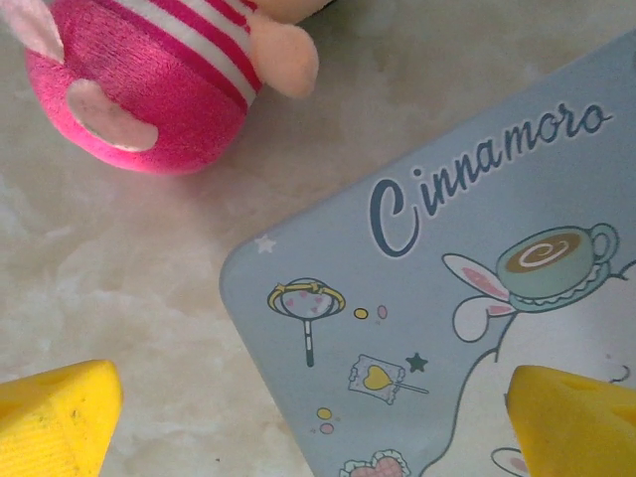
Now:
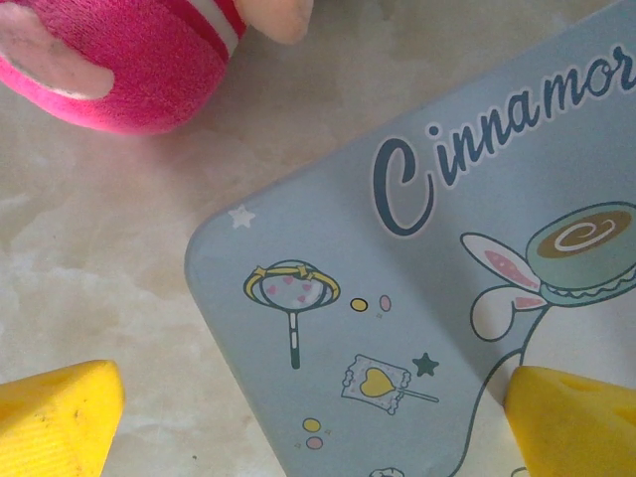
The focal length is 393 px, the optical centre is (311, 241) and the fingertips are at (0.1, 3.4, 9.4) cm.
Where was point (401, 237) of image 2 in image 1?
[394, 257]
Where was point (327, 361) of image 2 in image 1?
[336, 360]
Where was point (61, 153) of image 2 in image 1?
[100, 190]
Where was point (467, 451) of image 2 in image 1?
[454, 435]
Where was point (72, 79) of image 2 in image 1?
[126, 135]
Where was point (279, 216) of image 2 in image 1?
[295, 242]
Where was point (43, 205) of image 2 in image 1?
[85, 235]
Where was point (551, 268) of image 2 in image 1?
[517, 281]
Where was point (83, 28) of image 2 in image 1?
[136, 94]
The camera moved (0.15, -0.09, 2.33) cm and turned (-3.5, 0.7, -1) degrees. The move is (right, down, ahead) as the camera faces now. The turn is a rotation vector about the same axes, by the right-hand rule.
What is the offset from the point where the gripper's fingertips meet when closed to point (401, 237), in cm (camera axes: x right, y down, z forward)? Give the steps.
Match in image 1: (394, 257)
Lens distortion: small, but there's too little parallax to triangulate reliably
Depth by eye ≈ 9.4 cm
Right of the camera = (x - centre x) · depth / focal length = (401 - 311) · 9.4 / 393 = 2.2 cm
Down from the camera = (y - centre y) · depth / focal length = (237 - 241) · 9.4 / 393 = -0.1 cm
From the fingertips = (right, down, depth) - fingertips = (2.2, -0.1, 9.4) - (0.1, 3.4, 9.4) = (2.1, -3.5, 0.0) cm
Between the fingers? no
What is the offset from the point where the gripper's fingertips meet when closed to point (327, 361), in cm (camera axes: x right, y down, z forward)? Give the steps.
Match in image 1: (336, 360)
Lens distortion: small
With the camera's turn undone = (336, 360) rotated by (3.5, -0.7, 1) degrees = (329, 335)
Disparity in y = 335 - 361 = -26 px
Pixels from centre = 335 - 241 = 94 px
Depth = (focal length · move down - pixels from centre · move ahead) / disparity = (393 · (-0.09) - 94 · 2.33) / (-26) = (-35.37 - 219.02) / (-26) = -254.39 / (-26) = 9.8 cm
Right of the camera = (x - centre x) · depth / focal length = (327 - 311) · 9.8 / 393 = 0.4 cm
Down from the camera = (y - centre y) · depth / focal length = (361 - 241) · 9.8 / 393 = 3.0 cm
From the fingertips = (right, down, depth) - fingertips = (0.4, 3.0, 9.8) - (0.1, 3.4, 9.4) = (0.3, -0.4, 0.4) cm
Between the fingers? maybe
